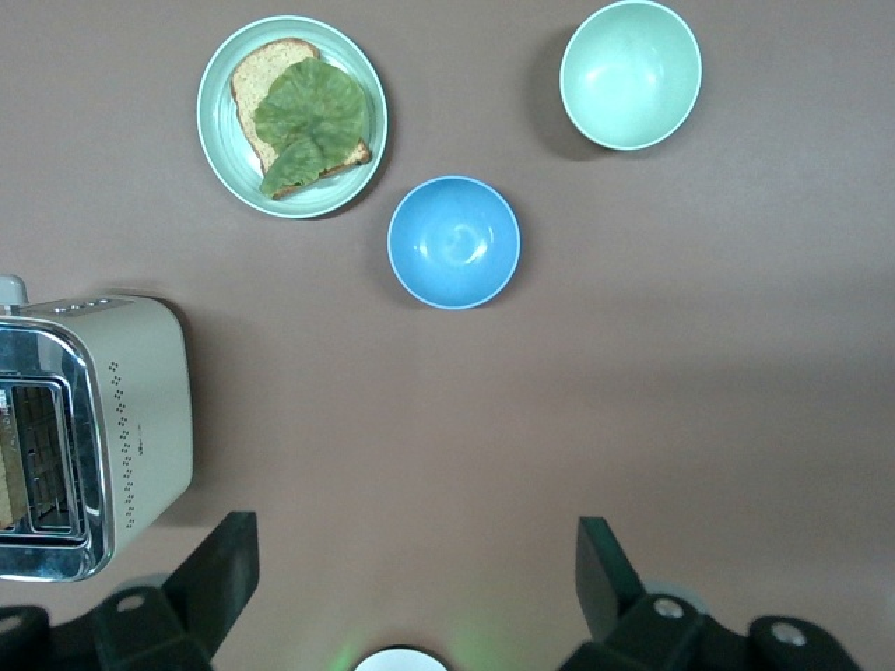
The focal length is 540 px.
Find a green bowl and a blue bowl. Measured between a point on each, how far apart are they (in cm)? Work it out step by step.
Green bowl: at (632, 62), depth ≈ 55.5 cm
Blue bowl: at (455, 241), depth ≈ 59.6 cm
Offset in the image plane ≈ 25.5 cm
Depth offset = 59.6 - 55.5 = 4.1 cm
Total distance = √(offset in the image plane² + depth offset²) = √(25.5² + 4.1²) = 25.8 cm
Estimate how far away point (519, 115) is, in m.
0.577
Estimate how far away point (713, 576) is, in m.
0.681
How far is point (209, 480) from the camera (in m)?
0.671
